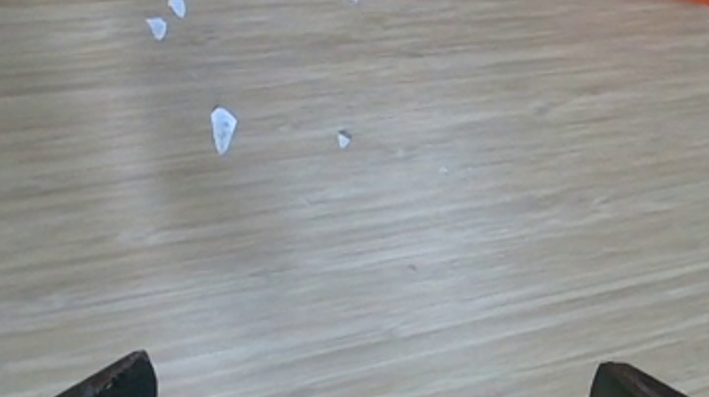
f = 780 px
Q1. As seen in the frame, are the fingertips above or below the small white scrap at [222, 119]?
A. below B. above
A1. A. below

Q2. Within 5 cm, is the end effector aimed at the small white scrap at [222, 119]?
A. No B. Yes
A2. A. No

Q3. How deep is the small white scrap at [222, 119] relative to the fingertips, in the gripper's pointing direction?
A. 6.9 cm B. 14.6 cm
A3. B. 14.6 cm

